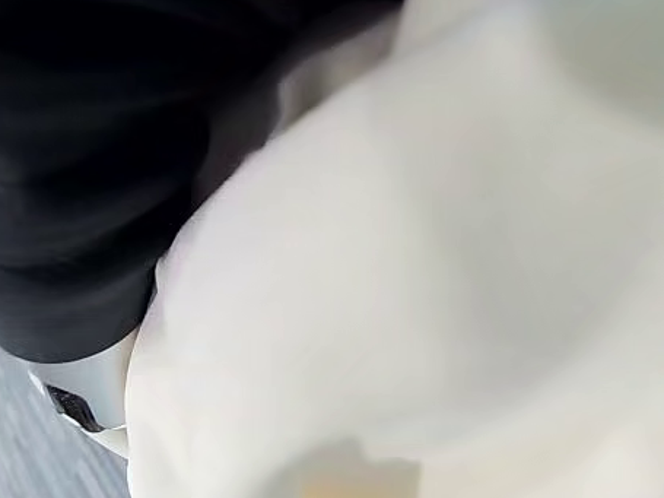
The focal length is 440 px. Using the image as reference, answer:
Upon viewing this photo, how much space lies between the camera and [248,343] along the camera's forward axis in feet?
0.213

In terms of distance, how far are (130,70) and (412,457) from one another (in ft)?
0.220

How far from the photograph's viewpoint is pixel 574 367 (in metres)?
0.060

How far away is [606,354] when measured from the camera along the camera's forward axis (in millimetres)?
60

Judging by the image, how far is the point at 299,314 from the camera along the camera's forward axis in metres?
0.062

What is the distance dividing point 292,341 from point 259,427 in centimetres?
1.5

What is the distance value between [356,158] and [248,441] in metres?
0.045

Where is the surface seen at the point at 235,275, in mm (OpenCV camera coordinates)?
(-14, 4, 65)

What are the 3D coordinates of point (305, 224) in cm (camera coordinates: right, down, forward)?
(-0.4, -0.3, 6.1)

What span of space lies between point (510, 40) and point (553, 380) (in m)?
0.042

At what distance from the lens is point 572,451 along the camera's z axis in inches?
2.63

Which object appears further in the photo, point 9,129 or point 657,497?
point 657,497

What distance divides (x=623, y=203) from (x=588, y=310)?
1.3cm

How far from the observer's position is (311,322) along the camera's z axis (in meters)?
0.062

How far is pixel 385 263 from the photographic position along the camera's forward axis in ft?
0.190

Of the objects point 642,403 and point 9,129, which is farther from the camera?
point 642,403

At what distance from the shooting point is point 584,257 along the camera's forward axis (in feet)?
0.189

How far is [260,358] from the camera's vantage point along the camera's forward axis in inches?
2.53

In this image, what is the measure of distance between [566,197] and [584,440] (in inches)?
1.37

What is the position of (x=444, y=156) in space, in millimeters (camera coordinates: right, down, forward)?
(14, -11, 56)
